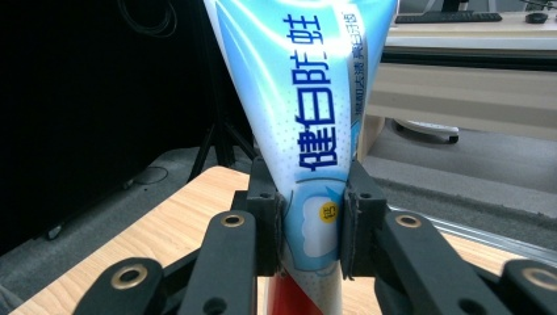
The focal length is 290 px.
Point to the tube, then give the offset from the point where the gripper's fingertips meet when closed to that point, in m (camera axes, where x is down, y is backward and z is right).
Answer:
(309,99), offset (-0.022, 0.036, 0.000)

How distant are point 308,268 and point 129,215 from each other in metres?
1.552

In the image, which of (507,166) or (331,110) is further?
(507,166)

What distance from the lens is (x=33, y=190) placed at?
3.739 ft

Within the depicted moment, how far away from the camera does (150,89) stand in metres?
1.422

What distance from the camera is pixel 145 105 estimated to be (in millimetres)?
1429

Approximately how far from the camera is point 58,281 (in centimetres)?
40.6

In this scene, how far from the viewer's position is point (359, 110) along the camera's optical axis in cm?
8.2

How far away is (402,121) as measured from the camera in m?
1.943

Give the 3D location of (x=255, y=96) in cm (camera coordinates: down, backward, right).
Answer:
(-1.7, -7.8, -0.6)

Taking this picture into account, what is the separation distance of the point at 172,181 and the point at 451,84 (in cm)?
150.1

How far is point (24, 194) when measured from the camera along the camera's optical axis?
1.118 metres

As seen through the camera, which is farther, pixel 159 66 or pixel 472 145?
pixel 472 145

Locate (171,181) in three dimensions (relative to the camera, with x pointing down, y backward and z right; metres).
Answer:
(0.142, -1.650, -0.616)

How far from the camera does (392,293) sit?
68mm

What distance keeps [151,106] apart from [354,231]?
5.133ft

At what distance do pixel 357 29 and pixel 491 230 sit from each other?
147.4 centimetres

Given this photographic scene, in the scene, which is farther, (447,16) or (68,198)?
(447,16)
